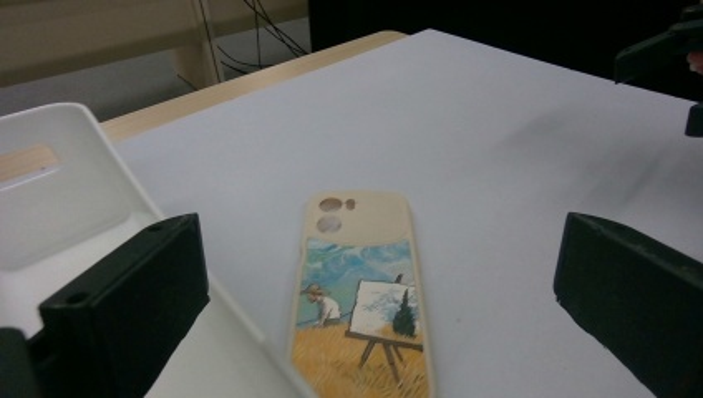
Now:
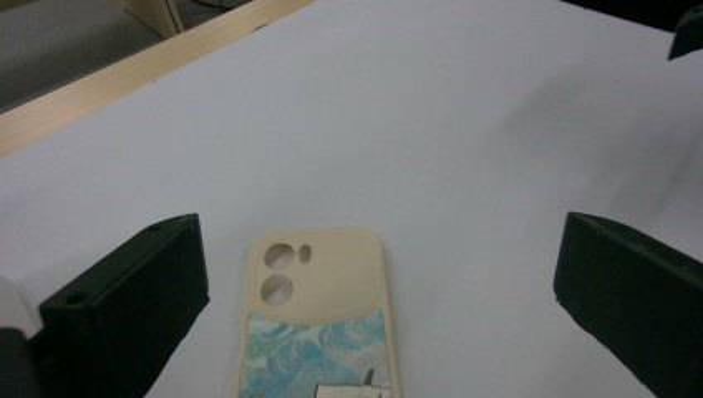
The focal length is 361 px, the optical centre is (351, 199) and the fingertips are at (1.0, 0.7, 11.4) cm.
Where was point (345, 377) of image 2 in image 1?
[381, 277]
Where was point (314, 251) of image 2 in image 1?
[358, 203]
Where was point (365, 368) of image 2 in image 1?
[396, 273]
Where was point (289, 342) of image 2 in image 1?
[338, 254]
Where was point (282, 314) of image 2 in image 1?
[333, 238]
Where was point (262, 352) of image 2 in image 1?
[318, 259]
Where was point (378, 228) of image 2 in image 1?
[405, 194]
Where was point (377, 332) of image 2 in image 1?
[404, 253]
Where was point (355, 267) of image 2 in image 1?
[388, 215]
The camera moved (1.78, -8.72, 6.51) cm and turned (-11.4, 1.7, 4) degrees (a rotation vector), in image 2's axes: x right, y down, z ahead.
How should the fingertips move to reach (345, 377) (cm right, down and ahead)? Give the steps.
Match in image 1: (381, 277)
Lens distortion: small
Corrected for the turn = (381, 277) rotated by (11.4, -1.7, -4) degrees = (372, 202)
Disparity in y = 202 − 377 = -175 px
Pixels from centre = 202 − 199 = 3 px
Depth = (focal length × move down − pixels from centre × move ahead) ÷ disparity = (361 × (-8.72) − 3 × 6.51) ÷ (-175) = (-3147.92 − 19.53) ÷ (-175) = -3167.45 ÷ (-175) = 18.1 cm
Right of the camera = (x − centre x) × depth ÷ focal length = (345 − 351) × 18.1 ÷ 361 = -0.3 cm
Down from the camera = (y − centre y) × depth ÷ focal length = (377 − 199) × 18.1 ÷ 361 = 8.9 cm
Offset = (right, down, depth) − fingertips = (-0.3, 8.9, 18.1) − (1.0, 0.7, 11.4) = (-1.3, 8.2, 6.7) cm
Would closing now pinch that exact spot? no
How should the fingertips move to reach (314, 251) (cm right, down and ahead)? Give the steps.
Match in image 1: (358, 203)
Lens distortion: small
Corrected for the turn = (358, 203) rotated by (11.4, -1.7, -4) degrees = (345, 130)
Disparity in y = 130 − 251 = -121 px
Pixels from centre = 130 − 199 = -69 px
Depth = (focal length × move down − pixels from centre × move ahead) ÷ disparity = (361 × (-8.72) − (-69) × 6.51) ÷ (-121) = (-3147.92 − (-449.19)) ÷ (-121) = -2698.73 ÷ (-121) = 22.3 cm
Right of the camera = (x − centre x) × depth ÷ focal length = (314 − 351) × 22.3 ÷ 361 = -2.3 cm
Down from the camera = (y − centre y) × depth ÷ focal length = (251 − 199) × 22.3 ÷ 361 = 3.2 cm
Offset = (right, down, depth) − fingertips = (-2.3, 3.2, 22.3) − (1.0, 0.7, 11.4) = (-3.3, 2.5, 10.9) cm
Would closing now pinch that exact spot? no
